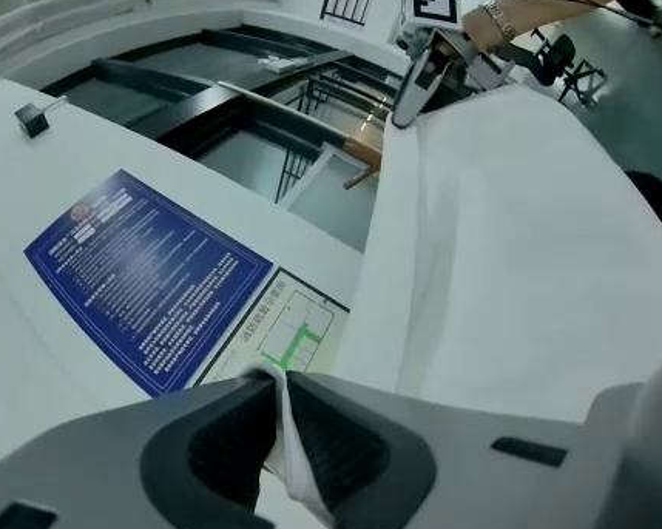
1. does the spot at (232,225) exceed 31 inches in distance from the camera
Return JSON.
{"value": false}
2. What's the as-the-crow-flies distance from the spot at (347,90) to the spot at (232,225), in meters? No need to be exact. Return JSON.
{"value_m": 2.01}
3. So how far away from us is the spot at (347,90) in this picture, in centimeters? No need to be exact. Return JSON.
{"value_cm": 179}
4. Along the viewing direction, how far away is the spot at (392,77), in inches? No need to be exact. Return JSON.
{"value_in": 115}
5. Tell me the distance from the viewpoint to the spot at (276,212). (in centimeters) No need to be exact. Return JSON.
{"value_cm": 50}
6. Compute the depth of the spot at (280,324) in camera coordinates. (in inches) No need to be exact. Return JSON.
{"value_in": 15}
